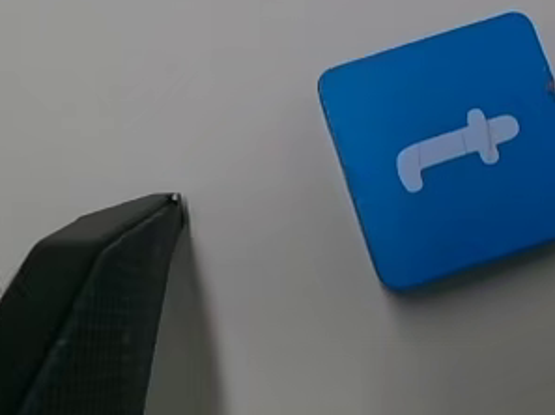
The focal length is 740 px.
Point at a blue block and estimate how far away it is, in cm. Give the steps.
Location: (462, 161)
Edge pixels: (422, 39), (496, 259)
Size in pixels = sqrt((496 - 422)**2 + (259 - 39)**2) = 232 px
Physical size ~ 3.2 cm
Distance from the camera = focal length * physical size / size in pixels = 740 * 3.2 / 232 = 10.2 cm
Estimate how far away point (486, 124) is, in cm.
10.1
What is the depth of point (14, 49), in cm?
11.9
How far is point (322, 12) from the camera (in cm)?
11.7
